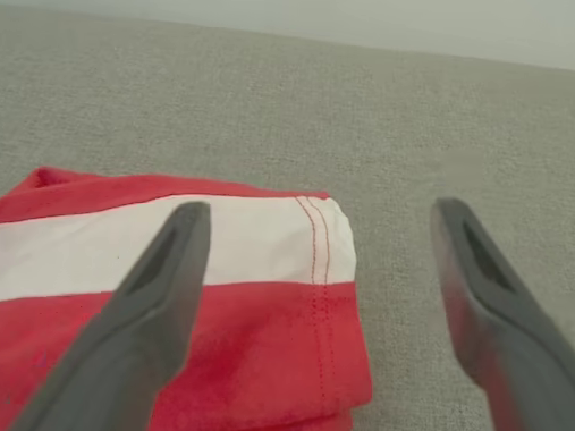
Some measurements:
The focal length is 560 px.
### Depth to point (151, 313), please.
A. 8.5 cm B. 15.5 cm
A

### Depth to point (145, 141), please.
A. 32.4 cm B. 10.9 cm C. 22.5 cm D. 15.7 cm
A

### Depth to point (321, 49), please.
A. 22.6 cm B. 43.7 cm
B

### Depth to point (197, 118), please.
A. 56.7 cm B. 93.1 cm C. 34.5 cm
C

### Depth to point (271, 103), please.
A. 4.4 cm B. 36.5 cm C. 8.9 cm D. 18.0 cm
B

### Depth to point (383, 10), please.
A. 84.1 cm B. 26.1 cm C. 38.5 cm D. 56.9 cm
D

